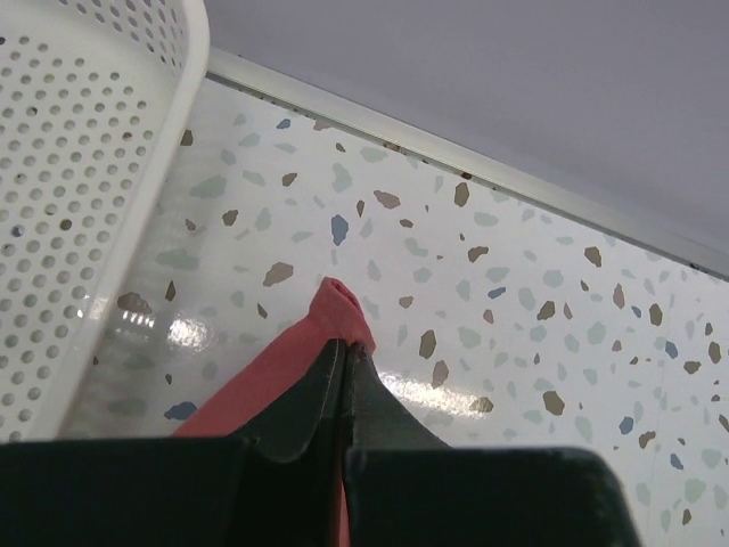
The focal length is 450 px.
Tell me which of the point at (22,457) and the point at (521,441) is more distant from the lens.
The point at (521,441)

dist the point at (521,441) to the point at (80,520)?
34.0 cm

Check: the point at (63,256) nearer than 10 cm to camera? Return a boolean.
False

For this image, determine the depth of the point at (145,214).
19.7 cm

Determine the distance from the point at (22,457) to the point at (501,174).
36.0 cm

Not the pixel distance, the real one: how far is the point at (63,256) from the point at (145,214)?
10.2 cm

